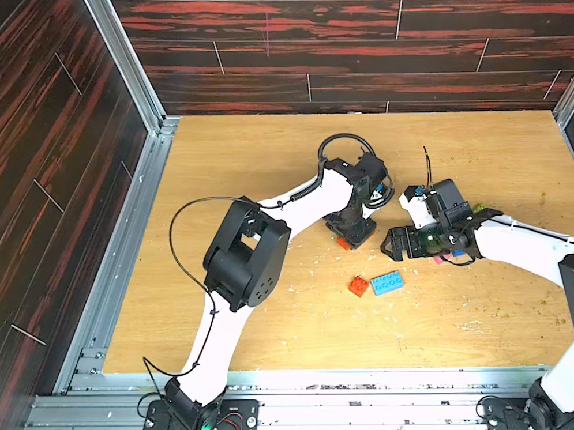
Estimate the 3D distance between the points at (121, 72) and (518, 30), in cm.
99.7
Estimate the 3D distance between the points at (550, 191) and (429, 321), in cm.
47.8
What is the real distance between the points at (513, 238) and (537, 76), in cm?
70.7
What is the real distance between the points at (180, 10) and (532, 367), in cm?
106.6
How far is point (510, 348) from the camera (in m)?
0.838
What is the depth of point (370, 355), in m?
0.833
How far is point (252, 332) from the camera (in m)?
0.858
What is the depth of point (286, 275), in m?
0.933
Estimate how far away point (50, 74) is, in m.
0.806
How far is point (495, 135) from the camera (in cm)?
120.0
